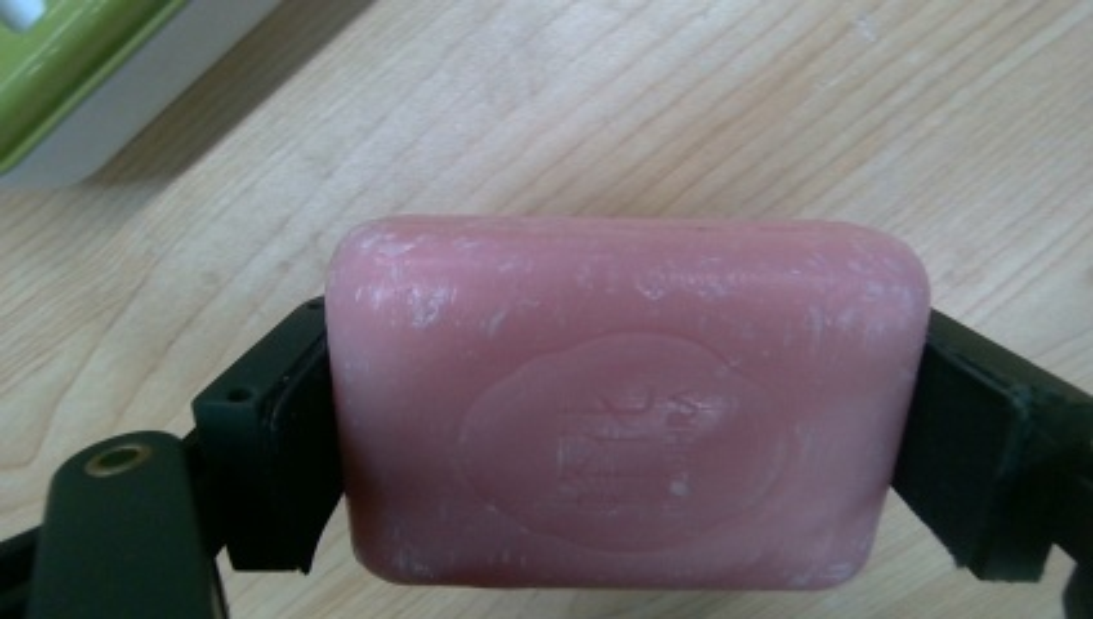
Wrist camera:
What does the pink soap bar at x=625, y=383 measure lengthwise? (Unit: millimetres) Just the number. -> 76
